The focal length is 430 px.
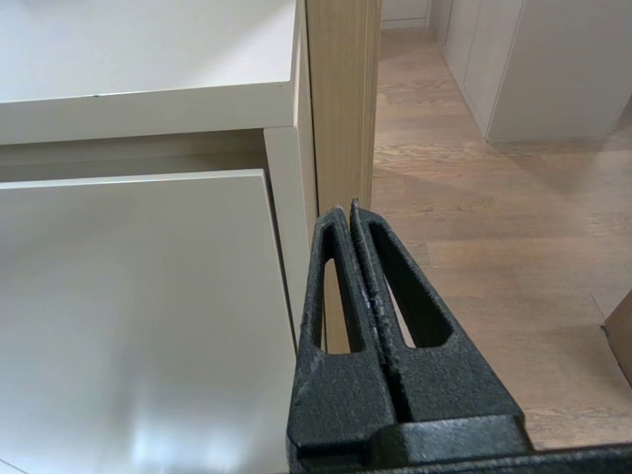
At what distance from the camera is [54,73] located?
0.601 ft

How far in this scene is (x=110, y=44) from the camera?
0.202m

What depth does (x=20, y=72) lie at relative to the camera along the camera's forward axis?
0.605ft

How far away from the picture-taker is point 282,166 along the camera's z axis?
0.188 m

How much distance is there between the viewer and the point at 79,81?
0.180m
